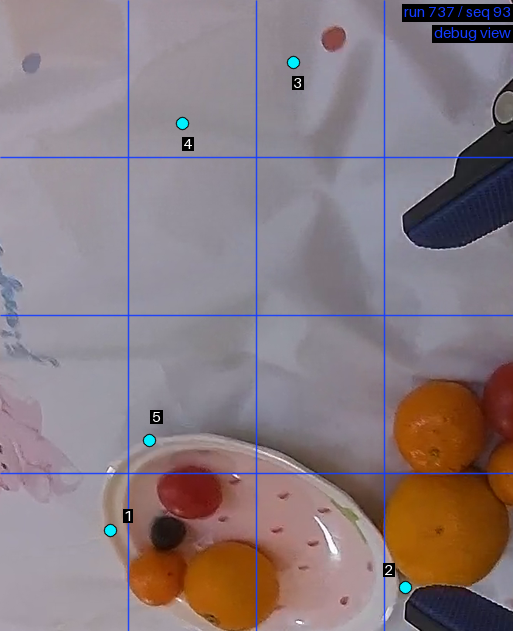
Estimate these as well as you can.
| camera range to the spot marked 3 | 16.5 cm. |
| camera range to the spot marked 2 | 24.9 cm. |
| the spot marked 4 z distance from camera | 18.8 cm. |
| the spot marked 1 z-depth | 29.2 cm. |
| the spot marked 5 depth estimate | 24.6 cm. |
